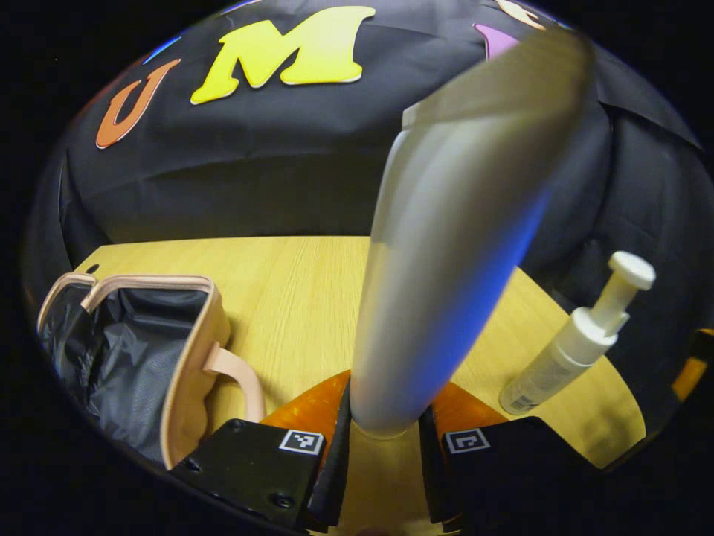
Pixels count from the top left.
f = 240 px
Distance of the white pump bottle @ 570,350 relative to the tall white tube @ 451,246? Give it in mm.
Answer: 134
Need depth of the tall white tube @ 451,246 from the camera. Give it in mm.
Answer: 46
Which is nearer to the camera, would you say: the white pump bottle @ 570,350 or pixel 583,236?
Answer: white pump bottle @ 570,350
Do you think the wooden worktop @ 294,298 or pixel 454,345 is closer to the camera?
Answer: pixel 454,345
